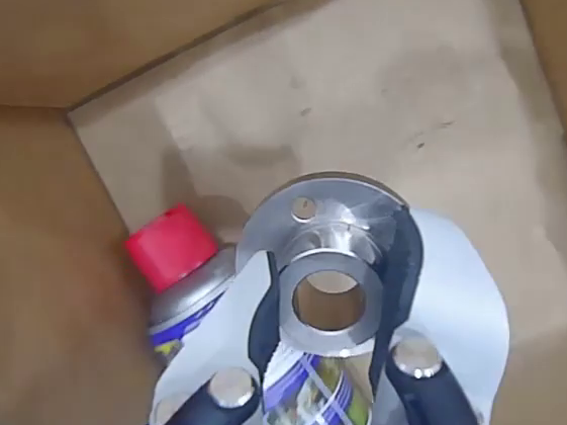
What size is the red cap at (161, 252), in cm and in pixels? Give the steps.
True size ≈ 3.2 cm
Endpoints: (140, 269), (201, 224)
Apparent size = √((201 − 140)² + (269 − 224)²) = 76 px
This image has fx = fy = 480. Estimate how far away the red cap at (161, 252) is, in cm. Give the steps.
Distance from the camera = focal length × true size ÷ apparent size = 480 × 3.2 ÷ 76 = 20.2 cm
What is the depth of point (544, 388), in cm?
26.5
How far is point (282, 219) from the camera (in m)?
0.125
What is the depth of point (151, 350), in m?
0.216
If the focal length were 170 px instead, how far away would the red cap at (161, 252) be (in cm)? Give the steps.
Distance from the camera = focal length × true size ÷ apparent size = 170 × 3.2 ÷ 76 = 7.2 cm
